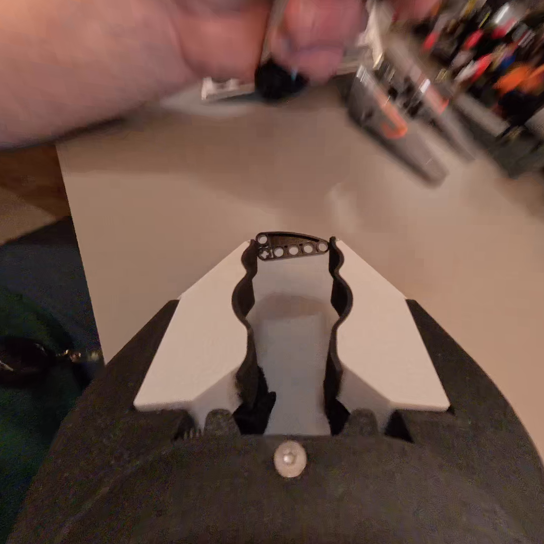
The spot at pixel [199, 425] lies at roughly 0.068 metres from the camera.
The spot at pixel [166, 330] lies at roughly 0.083 metres from the camera.
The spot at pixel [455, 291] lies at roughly 0.178 metres from the camera.
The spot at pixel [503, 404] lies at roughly 0.059 metres from the camera.
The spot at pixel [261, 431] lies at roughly 0.172 metres from the camera.
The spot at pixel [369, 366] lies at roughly 0.069 metres from the camera.
